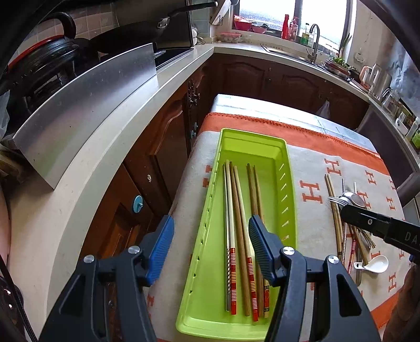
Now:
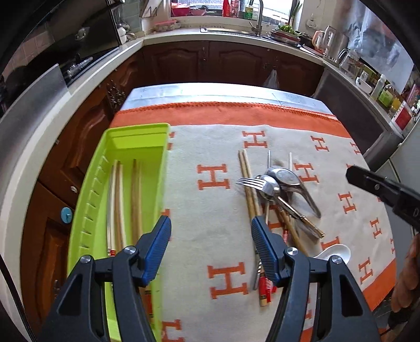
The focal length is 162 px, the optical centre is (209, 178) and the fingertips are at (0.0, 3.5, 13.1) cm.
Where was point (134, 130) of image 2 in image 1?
[250, 137]
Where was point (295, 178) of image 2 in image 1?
[362, 202]
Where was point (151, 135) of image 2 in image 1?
[266, 145]
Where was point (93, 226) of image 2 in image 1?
[208, 221]
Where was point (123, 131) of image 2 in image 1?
[238, 135]
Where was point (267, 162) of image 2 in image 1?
[342, 187]
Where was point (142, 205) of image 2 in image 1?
[262, 207]
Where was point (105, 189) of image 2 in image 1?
[218, 185]
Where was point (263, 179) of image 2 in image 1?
[344, 199]
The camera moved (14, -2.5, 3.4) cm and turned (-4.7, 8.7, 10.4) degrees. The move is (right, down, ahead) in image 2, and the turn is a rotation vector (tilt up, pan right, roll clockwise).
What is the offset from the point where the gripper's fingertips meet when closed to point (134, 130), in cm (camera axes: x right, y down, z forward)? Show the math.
Match in image 1: (250, 137)
Lens distortion: too large to triangulate
Estimated depth ≈ 23.8 cm
Right of the camera ≈ -12.2 cm
Down from the camera ≈ -7.9 cm
Offset = (right, down, depth) − fingertips = (-12.2, -7.9, 23.8) − (0.0, 3.5, 13.1) = (-12.2, -11.4, 10.7) cm
Between the fingers? no
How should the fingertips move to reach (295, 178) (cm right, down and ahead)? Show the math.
Match in image 1: (362, 202)
Lens distortion: too large to triangulate
Estimated depth ≈ 21.7 cm
Right of the camera ≈ 13.0 cm
Down from the camera ≈ 0.0 cm
Offset = (right, down, depth) − fingertips = (13.0, 0.0, 21.7) − (0.0, 3.5, 13.1) = (13.0, -3.5, 8.6) cm
Between the fingers? no
